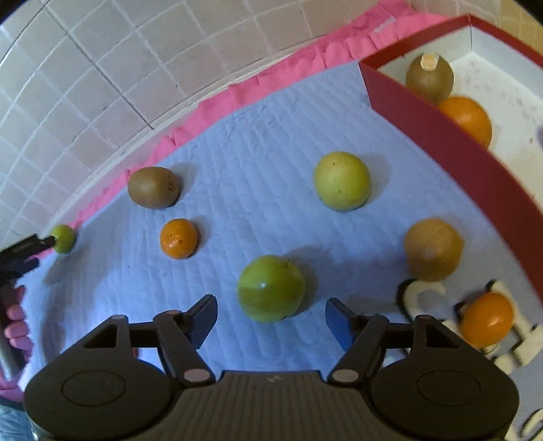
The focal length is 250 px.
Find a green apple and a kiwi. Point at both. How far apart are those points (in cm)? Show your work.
Green apple: at (270, 287), depth ~ 15.7 cm
Kiwi: at (429, 80), depth ~ 17.6 cm
Difference across the image ~ 24.0 cm
Depth difference = 17.6 - 15.7 = 1.9 cm
Distance = sqrt(difference across the image**2 + depth difference**2) = sqrt(24.0**2 + 1.9**2) = 24.1 cm
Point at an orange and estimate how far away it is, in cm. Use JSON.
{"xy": [467, 119], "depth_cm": 14.1}
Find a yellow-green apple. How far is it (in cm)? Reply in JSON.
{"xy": [341, 185], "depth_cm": 17.9}
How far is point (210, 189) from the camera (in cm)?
26.9
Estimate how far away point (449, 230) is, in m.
0.135
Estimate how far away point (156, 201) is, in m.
0.266
